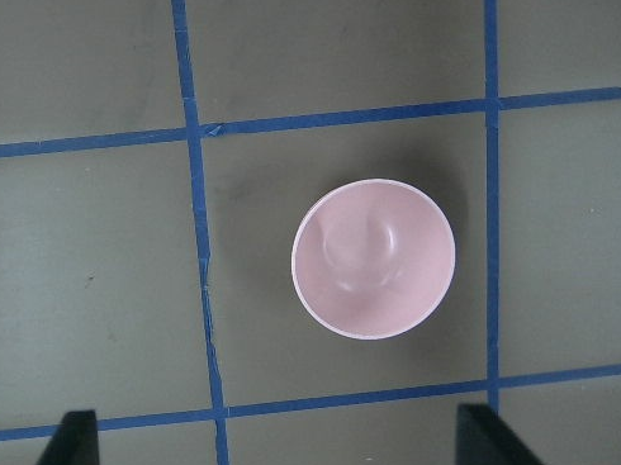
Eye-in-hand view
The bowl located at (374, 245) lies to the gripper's right.
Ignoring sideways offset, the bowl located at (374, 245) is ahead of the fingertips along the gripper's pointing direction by 0.315 m.
